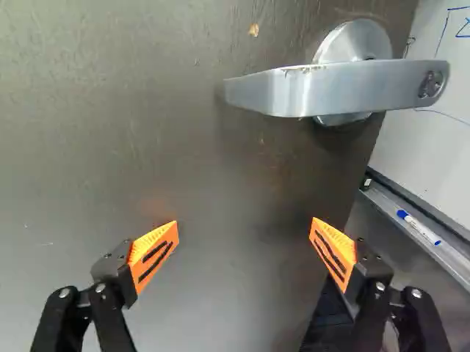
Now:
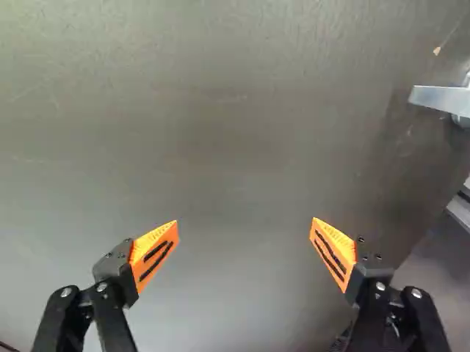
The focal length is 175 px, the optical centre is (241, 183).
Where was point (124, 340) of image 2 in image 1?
on the gripper
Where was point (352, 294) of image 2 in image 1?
on the gripper
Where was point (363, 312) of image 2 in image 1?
on the gripper
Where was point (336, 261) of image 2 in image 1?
on the gripper
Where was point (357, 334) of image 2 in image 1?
on the gripper
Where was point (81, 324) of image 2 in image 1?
on the gripper
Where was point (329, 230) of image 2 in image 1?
on the gripper
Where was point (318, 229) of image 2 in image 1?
on the gripper
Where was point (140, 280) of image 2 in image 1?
on the gripper
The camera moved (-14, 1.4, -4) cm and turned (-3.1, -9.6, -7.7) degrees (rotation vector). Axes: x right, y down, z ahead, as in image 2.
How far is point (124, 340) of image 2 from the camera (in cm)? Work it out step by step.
Match in image 1: it moves with the camera, so can't triangulate
Depth by eye ~ 7.5 cm
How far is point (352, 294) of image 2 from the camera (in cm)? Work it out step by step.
Match in image 1: it moves with the camera, so can't triangulate
Depth by eye ~ 11.2 cm
